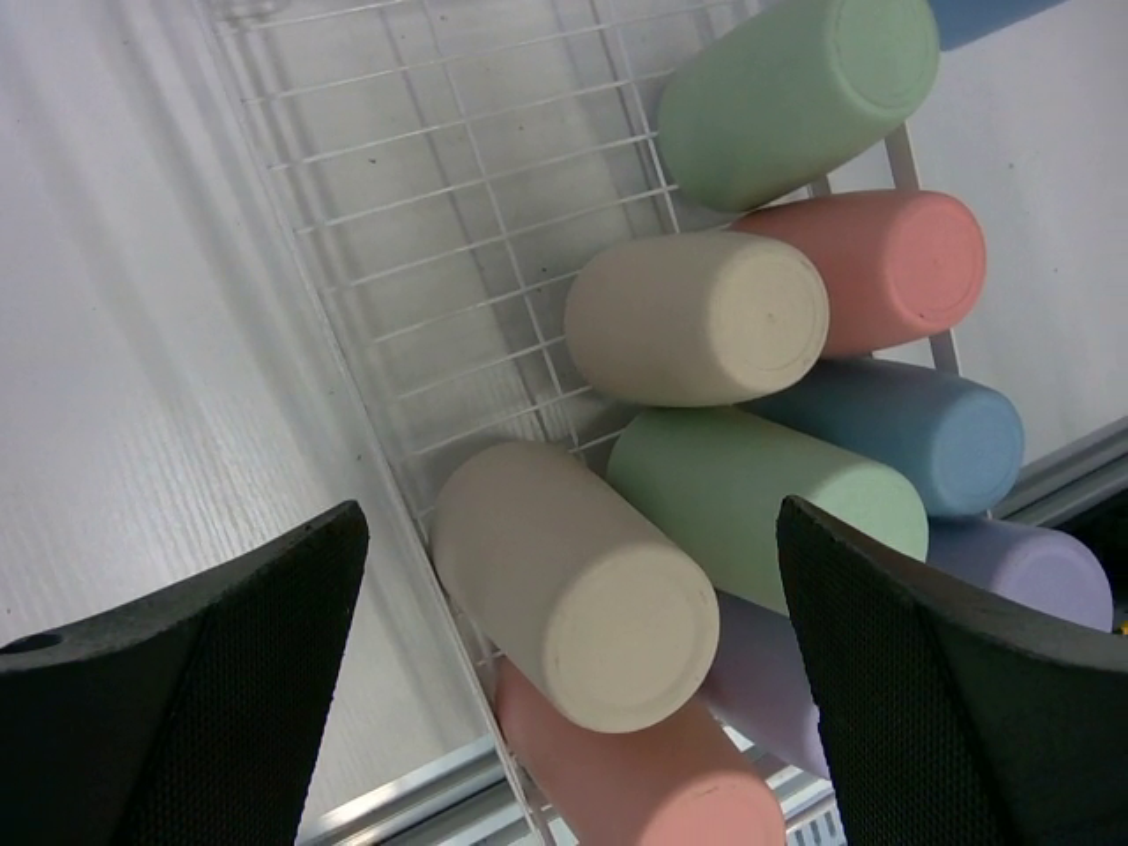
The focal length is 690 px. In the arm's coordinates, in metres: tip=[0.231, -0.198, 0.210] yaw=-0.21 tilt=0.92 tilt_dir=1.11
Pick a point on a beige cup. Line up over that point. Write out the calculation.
Beige cup: at (596, 607)
Spot straight below the gripper: (455, 468)
Error right in the picture ≈ 0.024 m
Error up in the picture ≈ -0.035 m
Picture right, in the arm's axes = (cos(yaw), sin(yaw)) = (cos(-0.21), sin(-0.21)) = (0.978, -0.208)
Picture up, in the arm's axes = (-sin(yaw), cos(yaw)) = (0.208, 0.978)
Move = error right × picture right + error up × picture up = 0.024 × (0.978, -0.208) + (-0.035) × (0.208, 0.978) = (0.016, -0.039) m
Target = tip + move = (0.231, -0.198) + (0.016, -0.039) = (0.247, -0.237) m
Distance to move = √(0.016² + (-0.039)²) = 0.042 m
Lined up before the move (within 0.02 m)? 0.042 ≥ 0.02, so no
